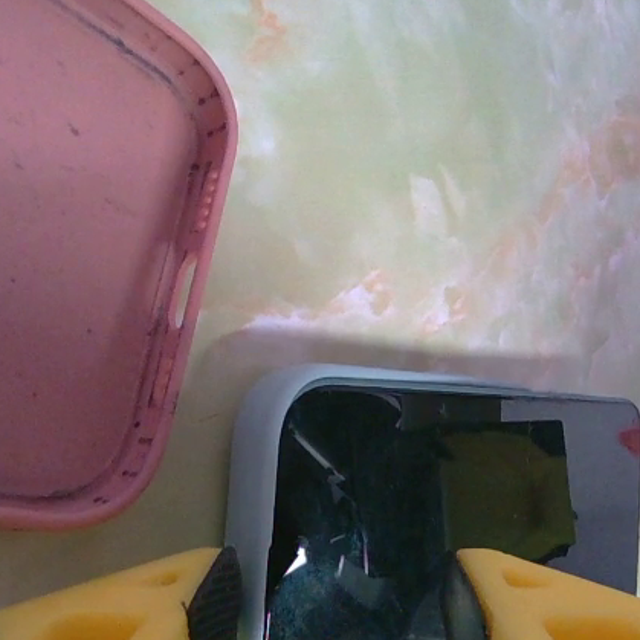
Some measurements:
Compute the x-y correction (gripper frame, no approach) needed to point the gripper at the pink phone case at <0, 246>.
0.045 m left and 0.046 m up

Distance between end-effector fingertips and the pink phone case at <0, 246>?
Around 0.065 m

